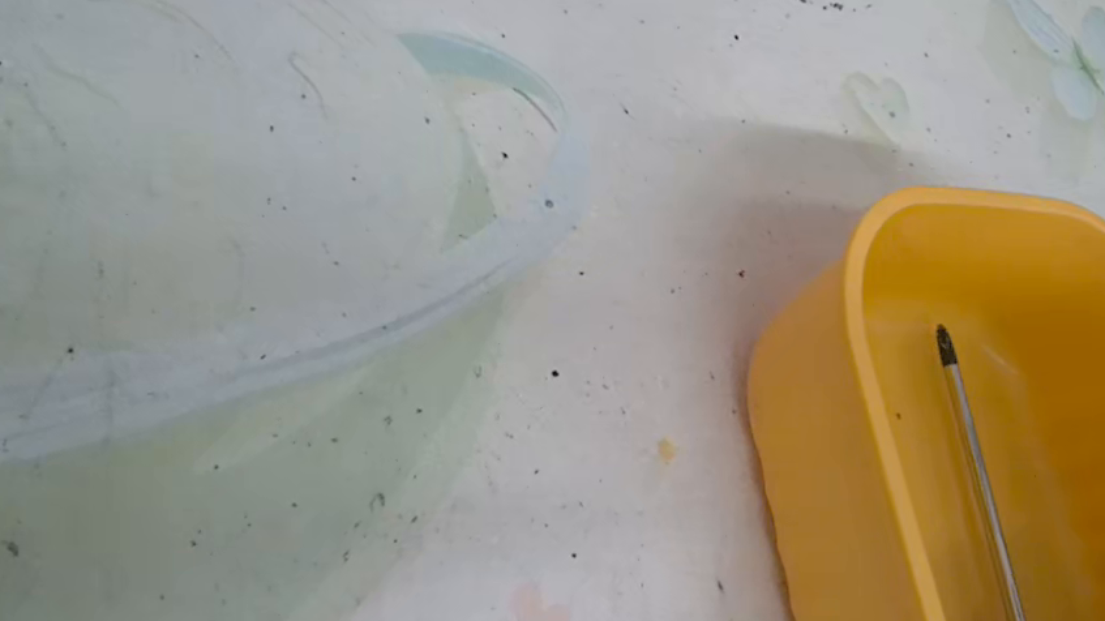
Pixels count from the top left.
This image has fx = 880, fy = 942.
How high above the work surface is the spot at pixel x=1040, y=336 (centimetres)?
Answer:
It's 2.2 cm up.
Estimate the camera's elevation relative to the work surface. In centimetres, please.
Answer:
The camera is at 22.0 cm.
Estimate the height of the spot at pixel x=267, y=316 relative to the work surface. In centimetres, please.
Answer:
It's 0.0 cm up.
